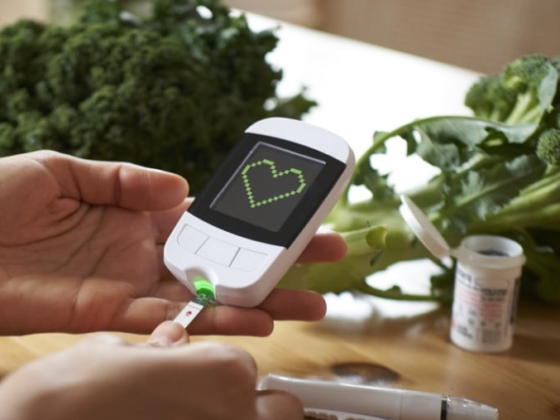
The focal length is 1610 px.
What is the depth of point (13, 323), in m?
0.69
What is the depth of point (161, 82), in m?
0.84
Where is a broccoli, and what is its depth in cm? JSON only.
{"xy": [508, 184], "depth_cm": 75.8}
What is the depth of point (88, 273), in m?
0.71
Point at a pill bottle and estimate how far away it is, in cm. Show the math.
Pixel: (476, 282)
Edges: (403, 195), (509, 347)
Apparent size = sqrt((509 - 403)^2 + (347 - 195)^2) = 185 px
Actual size ≈ 8.3 cm
Distance = focal length * actual size / apparent size = 1610 * 8.3 / 185 = 72.2 cm
